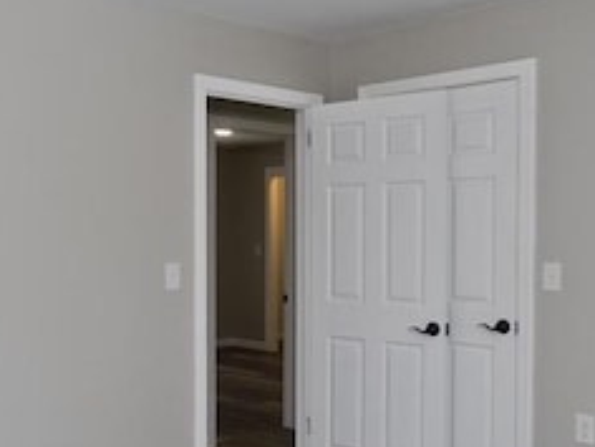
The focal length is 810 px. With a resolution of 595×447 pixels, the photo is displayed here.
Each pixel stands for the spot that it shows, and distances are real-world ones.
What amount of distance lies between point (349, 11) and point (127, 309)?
1716 mm

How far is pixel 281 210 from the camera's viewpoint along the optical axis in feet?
31.2

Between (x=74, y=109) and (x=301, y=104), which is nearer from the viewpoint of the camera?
(x=74, y=109)

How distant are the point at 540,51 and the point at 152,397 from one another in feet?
7.49

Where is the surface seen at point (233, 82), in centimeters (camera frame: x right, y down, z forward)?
(-33, -68, 394)

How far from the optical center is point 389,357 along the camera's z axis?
4020 mm

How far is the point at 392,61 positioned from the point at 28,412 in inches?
97.2

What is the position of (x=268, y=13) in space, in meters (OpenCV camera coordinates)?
(-0.15, -0.98, 3.83)

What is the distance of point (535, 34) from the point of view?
12.2 ft

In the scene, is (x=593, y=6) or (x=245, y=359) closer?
(x=593, y=6)

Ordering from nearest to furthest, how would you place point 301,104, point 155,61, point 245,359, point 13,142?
1. point 13,142
2. point 155,61
3. point 301,104
4. point 245,359

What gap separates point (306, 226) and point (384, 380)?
898 millimetres

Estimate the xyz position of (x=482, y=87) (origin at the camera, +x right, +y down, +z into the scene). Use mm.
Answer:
(817, -615, 3848)

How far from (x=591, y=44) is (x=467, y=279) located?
1.13 meters

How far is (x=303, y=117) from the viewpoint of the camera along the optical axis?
4.33 metres

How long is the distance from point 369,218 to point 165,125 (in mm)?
1131

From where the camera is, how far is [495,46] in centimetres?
384

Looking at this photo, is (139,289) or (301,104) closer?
(139,289)

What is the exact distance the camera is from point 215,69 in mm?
3866

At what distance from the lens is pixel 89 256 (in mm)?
3322

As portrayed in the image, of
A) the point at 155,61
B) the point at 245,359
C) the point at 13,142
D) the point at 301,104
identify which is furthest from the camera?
the point at 245,359

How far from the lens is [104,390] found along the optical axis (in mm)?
3380

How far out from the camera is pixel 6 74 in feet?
9.97
